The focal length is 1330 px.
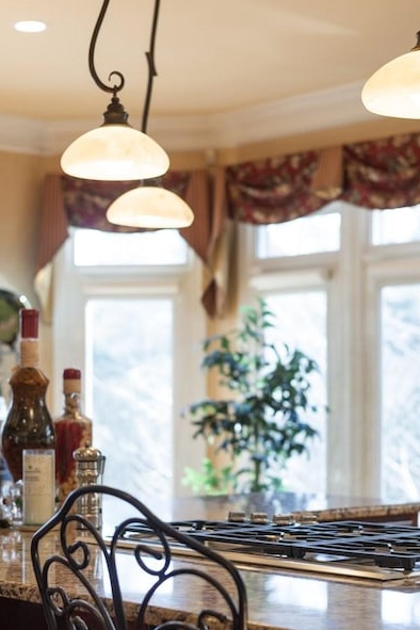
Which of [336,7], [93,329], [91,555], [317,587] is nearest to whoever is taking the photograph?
[317,587]

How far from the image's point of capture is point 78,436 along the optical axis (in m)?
3.42

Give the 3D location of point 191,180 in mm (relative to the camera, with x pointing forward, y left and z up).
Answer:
(7447, 103, 746)

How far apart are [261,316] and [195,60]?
1.46 metres

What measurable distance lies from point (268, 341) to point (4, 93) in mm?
1889

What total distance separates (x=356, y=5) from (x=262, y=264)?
2.21m

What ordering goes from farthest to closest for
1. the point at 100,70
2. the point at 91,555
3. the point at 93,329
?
the point at 93,329, the point at 100,70, the point at 91,555

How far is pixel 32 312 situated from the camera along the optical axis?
3.26 meters

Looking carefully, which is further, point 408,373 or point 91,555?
point 408,373

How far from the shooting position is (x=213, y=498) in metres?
4.30

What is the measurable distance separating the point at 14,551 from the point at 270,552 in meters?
0.58

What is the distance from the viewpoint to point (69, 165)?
308cm

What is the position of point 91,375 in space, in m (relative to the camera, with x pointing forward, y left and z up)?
(7.66, 0.68, -0.35)

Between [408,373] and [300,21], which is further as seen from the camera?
[408,373]

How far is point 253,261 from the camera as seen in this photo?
7.37 m

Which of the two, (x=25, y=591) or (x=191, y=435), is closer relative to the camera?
(x=25, y=591)

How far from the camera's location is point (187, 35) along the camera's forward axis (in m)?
5.76

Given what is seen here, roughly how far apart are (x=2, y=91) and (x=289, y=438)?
2266 millimetres

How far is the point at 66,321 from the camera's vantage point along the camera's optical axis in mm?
7616

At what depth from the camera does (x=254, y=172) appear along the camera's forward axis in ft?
23.8

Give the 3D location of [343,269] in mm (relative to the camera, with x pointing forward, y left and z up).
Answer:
(6891, -692, 237)

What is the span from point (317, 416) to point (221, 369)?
58cm

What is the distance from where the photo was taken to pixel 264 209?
23.5ft
